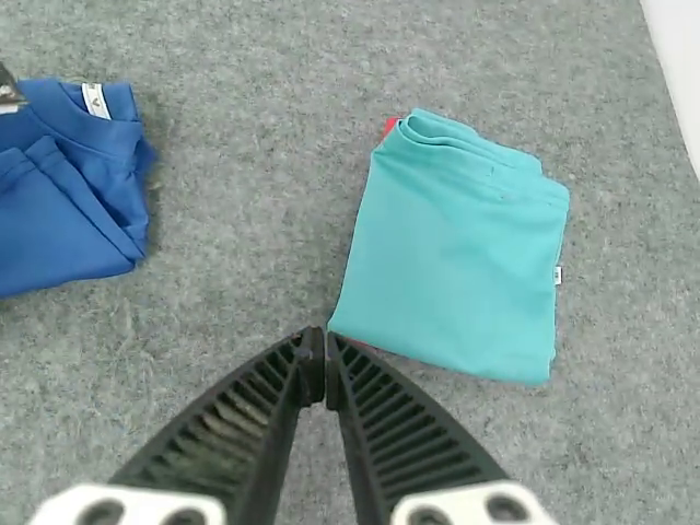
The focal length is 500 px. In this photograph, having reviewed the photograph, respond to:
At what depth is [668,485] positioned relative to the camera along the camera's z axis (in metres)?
0.36

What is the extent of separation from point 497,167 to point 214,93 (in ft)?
0.66

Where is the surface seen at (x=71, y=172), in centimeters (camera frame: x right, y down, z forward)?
(-15.8, -4.9, 28.5)

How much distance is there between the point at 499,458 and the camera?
331mm

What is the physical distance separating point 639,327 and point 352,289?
246mm

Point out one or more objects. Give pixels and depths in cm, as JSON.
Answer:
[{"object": "teal shirt", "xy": [459, 275], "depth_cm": 32.0}]

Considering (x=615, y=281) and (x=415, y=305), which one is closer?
(x=415, y=305)

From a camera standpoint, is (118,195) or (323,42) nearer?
(118,195)

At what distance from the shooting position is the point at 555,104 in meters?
0.43

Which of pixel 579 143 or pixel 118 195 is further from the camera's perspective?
pixel 579 143

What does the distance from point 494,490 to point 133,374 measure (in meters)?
0.26

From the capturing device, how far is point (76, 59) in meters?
0.33

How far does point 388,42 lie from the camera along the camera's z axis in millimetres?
397

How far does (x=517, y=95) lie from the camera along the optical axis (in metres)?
0.42

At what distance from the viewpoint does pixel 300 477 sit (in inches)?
11.65

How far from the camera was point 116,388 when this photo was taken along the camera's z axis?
0.28 m

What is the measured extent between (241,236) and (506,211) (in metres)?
0.18

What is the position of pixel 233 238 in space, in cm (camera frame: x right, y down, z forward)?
(-7.4, -1.3, 32.3)
